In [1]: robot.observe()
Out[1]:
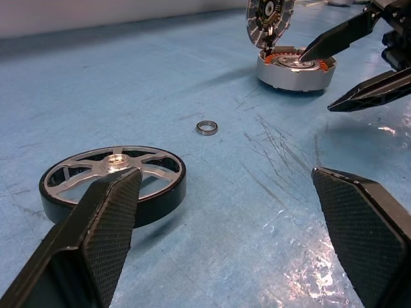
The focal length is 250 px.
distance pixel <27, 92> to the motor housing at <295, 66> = 0.313 m
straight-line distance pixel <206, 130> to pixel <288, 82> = 0.129 m
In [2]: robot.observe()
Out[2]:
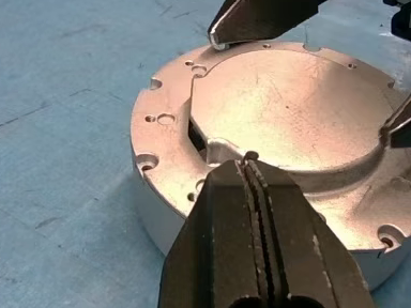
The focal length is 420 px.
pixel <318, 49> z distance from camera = 0.151 m
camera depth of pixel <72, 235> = 0.130 m
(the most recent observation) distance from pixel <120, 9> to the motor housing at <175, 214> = 0.193 m
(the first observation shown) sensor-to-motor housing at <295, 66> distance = 0.292 m
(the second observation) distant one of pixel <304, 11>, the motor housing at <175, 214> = pixel <304, 11>
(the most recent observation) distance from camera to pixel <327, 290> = 0.061 m
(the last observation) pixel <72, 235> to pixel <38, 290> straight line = 0.020 m
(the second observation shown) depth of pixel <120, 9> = 0.261 m
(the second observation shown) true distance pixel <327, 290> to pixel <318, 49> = 0.109 m
